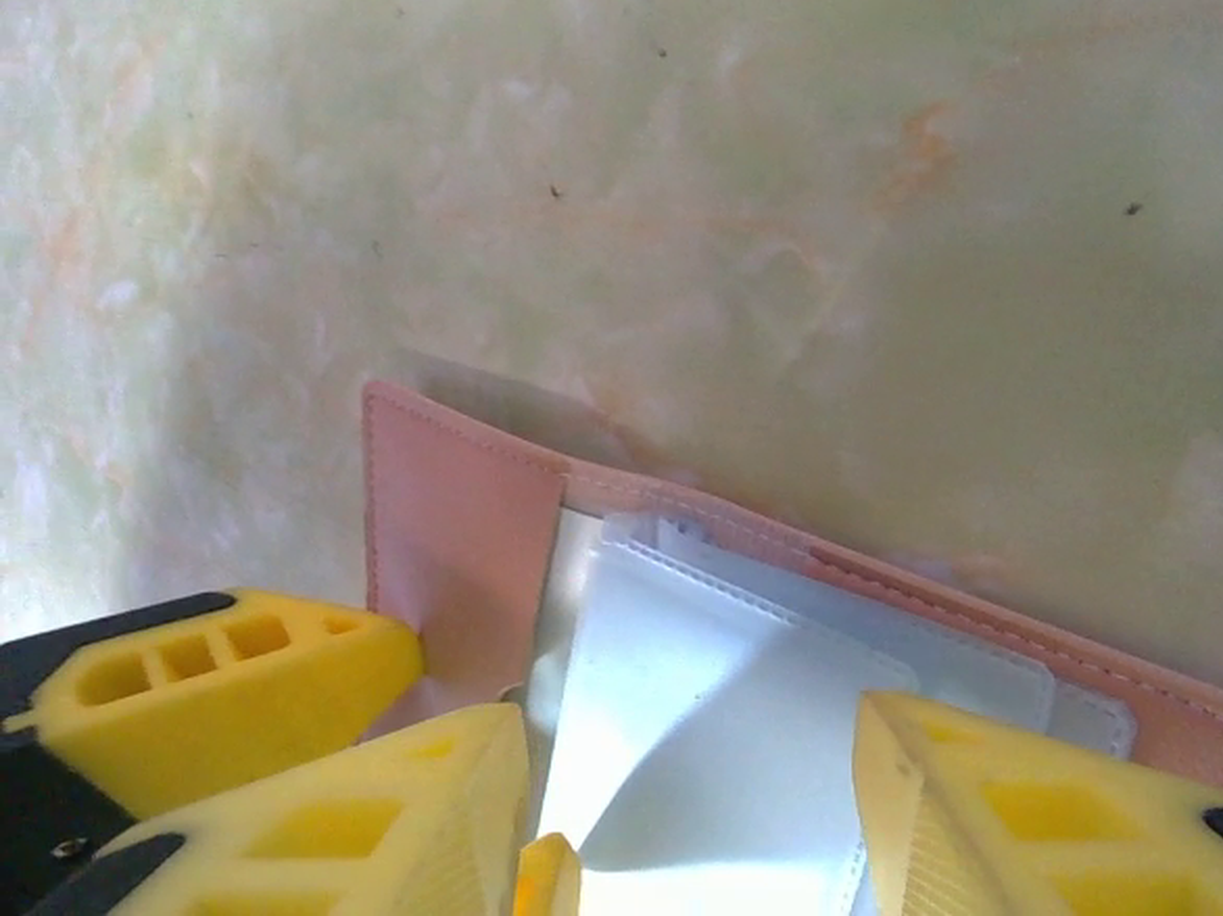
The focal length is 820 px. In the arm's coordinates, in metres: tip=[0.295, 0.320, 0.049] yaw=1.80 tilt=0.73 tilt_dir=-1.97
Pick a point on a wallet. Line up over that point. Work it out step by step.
Wallet: at (675, 633)
Spot straight below the gripper: (805, 664)
Error right in the picture: about -0.022 m
Error up in the picture: about 0.001 m
Picture right, in the arm's axes = (cos(yaw), sin(yaw)) = (cos(1.80), sin(1.80)) = (-0.227, 0.974)
Picture up, in the arm's axes = (-sin(yaw), cos(yaw)) = (-0.974, -0.227)
Move = error right * picture right + error up * picture up = -0.022 * (-0.227, 0.974) + 0.001 * (-0.974, -0.227) = (0.004, -0.022) m
Goal = tip + move = (0.295, 0.320) + (0.004, -0.022) = (0.299, 0.298) m
Distance to move = sqrt(0.004^2 + (-0.022)^2) = 0.022 m
Lined up before the move (within 0.02 m)? 0.022 >= 0.02, so no
